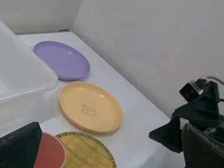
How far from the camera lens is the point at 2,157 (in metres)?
0.099

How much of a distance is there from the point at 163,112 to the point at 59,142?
1.916 feet

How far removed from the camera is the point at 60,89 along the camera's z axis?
0.742m

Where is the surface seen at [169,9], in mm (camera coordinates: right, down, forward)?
(196, -251, 842)

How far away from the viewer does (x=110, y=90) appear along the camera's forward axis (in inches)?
33.82

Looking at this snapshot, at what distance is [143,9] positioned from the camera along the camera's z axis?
35.33 inches

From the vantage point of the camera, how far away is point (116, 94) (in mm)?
858

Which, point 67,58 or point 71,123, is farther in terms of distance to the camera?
point 67,58

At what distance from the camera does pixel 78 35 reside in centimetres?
109.3

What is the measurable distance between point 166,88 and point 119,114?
24.9cm

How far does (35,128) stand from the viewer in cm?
13.9

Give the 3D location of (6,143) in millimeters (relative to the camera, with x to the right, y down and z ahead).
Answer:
(-45, 26, 105)

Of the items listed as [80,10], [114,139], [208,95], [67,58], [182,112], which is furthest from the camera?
[80,10]

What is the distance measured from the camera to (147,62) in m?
0.929

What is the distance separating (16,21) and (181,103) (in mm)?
647

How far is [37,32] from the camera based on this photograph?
3.181 ft

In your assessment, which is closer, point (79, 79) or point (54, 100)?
point (54, 100)

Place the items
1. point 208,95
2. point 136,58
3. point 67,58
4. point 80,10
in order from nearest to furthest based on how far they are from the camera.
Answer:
point 208,95 < point 67,58 < point 136,58 < point 80,10

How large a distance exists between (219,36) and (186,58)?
12.7 cm

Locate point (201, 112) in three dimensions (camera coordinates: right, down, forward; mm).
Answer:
(160, 50, 431)

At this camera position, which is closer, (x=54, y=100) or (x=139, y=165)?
(x=139, y=165)

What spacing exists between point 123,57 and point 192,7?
0.320m

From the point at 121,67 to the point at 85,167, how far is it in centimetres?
52.3
